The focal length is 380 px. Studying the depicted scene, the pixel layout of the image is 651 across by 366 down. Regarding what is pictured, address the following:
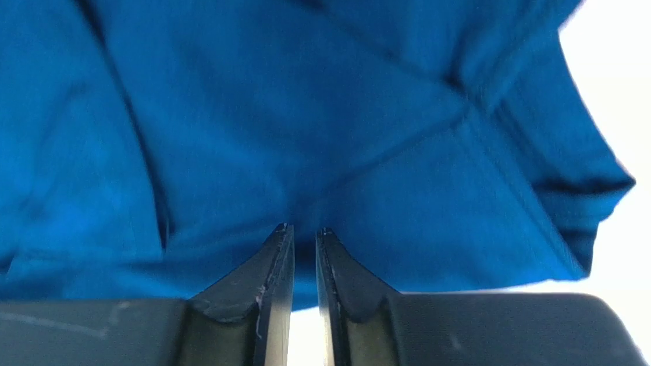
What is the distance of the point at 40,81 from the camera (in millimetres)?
132

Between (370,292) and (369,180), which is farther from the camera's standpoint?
(369,180)

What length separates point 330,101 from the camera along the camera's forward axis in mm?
135

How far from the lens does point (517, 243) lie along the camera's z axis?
0.516 ft

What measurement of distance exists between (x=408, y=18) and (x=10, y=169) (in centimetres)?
17.8

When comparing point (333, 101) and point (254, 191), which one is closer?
point (333, 101)

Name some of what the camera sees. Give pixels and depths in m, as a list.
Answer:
- cloth (199, 112): 0.132 m

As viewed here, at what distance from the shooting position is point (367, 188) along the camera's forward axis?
15.3 cm

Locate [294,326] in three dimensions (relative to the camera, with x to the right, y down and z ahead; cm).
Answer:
(-2.1, 9.4, 24.3)

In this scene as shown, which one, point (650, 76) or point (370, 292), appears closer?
point (370, 292)

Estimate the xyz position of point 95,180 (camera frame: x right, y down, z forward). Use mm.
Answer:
(-96, -1, 151)

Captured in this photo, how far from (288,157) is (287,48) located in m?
0.042

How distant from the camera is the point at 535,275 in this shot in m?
0.163

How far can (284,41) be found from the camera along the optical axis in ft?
0.415

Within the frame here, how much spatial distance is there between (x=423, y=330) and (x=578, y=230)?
0.160 metres

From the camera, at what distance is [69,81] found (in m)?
0.129

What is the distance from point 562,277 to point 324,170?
4.35 inches

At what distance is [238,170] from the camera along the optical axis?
15.1 centimetres
